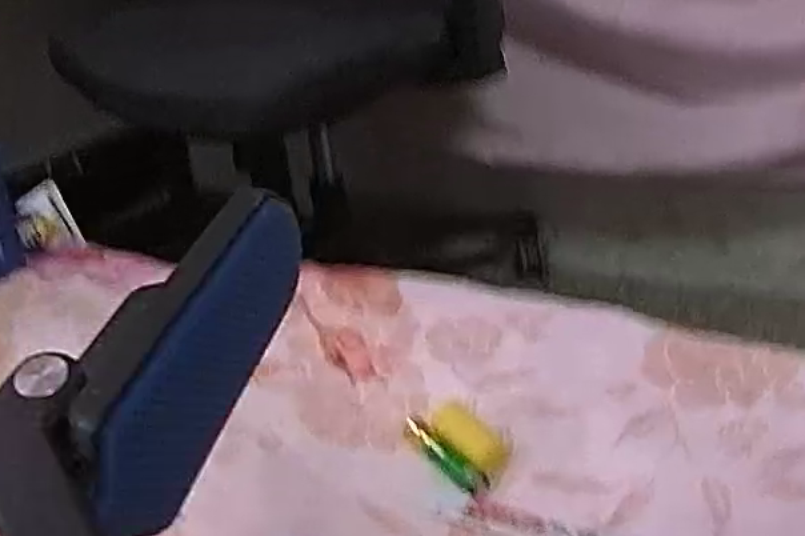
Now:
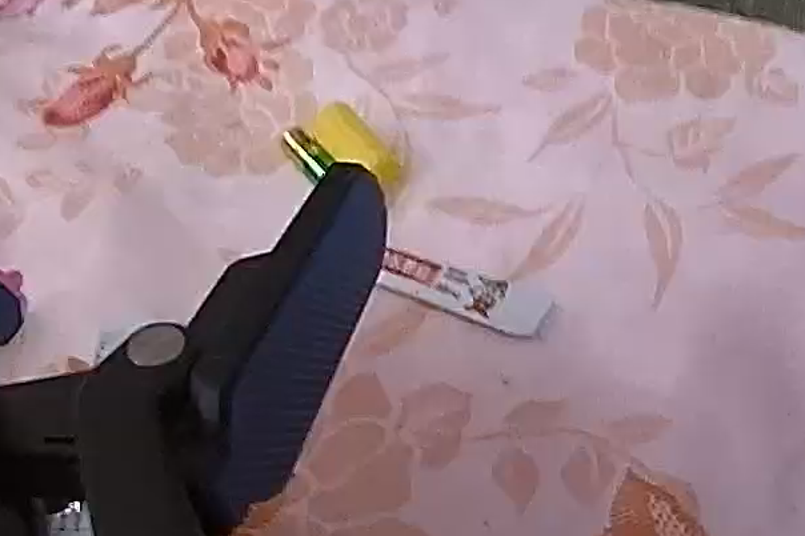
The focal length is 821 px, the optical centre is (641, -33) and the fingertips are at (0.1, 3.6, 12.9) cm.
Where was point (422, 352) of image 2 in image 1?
out of view
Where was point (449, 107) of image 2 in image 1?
[542, 408]
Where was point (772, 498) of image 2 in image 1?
out of view
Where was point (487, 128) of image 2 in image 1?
[574, 425]
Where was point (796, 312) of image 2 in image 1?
out of view
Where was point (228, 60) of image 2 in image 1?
[347, 360]
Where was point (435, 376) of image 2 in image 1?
out of view
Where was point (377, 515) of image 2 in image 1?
out of view
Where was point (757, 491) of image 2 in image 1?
out of view
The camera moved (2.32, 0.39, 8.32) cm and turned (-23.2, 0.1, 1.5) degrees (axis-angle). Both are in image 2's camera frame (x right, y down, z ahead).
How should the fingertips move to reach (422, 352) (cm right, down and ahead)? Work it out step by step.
Same point in image 1: out of view, so can't triangulate
Depth ≈ 17.6 cm
Right of the camera ≈ -5.2 cm
Down from the camera ≈ 9.2 cm
From the fingertips = (right, down, depth) - fingertips = (-5.2, 9.2, 17.6) - (0.1, 3.6, 12.9) = (-5.3, 5.6, 4.7) cm
Between the fingers? no
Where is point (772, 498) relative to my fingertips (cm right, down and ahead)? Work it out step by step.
Same point in image 1: out of view, so can't triangulate
Depth ≈ 13.7 cm
Right of the camera ≈ 2.6 cm
Down from the camera ≈ 10.6 cm
From the fingertips = (right, down, depth) - fingertips = (2.6, 10.6, 13.7) - (0.1, 3.6, 12.9) = (2.5, 7.0, 0.8) cm
Between the fingers? no
